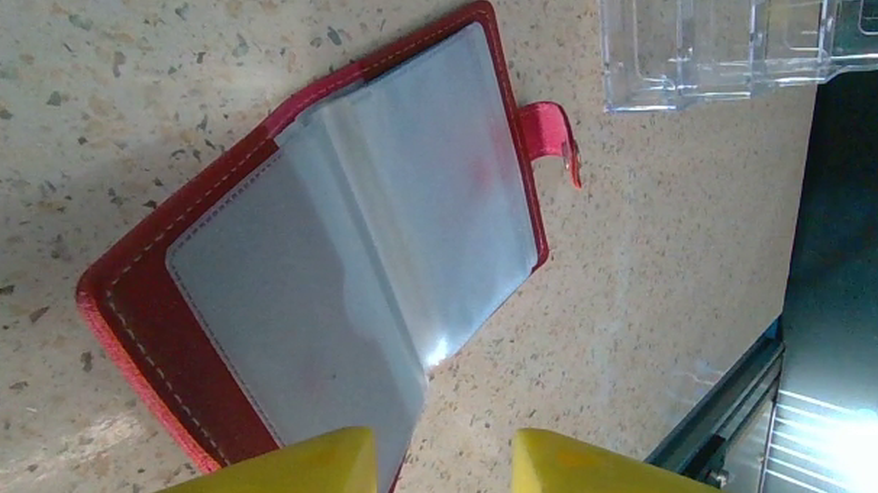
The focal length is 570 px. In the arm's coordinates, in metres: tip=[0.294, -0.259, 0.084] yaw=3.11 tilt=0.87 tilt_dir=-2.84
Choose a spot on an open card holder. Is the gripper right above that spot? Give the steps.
Open card holder: at (336, 251)
Where the gripper would land: (285, 372)
Error right in the picture ≈ 0.022 m
Error up in the picture ≈ 0.023 m
Picture right, in the arm's axes = (cos(yaw), sin(yaw)) = (cos(3.11), sin(3.11)) = (-1.000, 0.032)
Picture up, in the arm's axes = (-sin(yaw), cos(yaw)) = (-0.032, -1.000)
Move = error right × picture right + error up × picture up = 0.022 × (-1.000, 0.032) + 0.023 × (-0.032, -1.000) = (-0.023, -0.022) m
Target = tip + move = (0.294, -0.259) + (-0.023, -0.022) = (0.271, -0.281) m
Length of the move = √((-0.023)² + (-0.022)²) = 0.032 m
Lined up (within 0.02 m)? 0.032 ≥ 0.02, so no
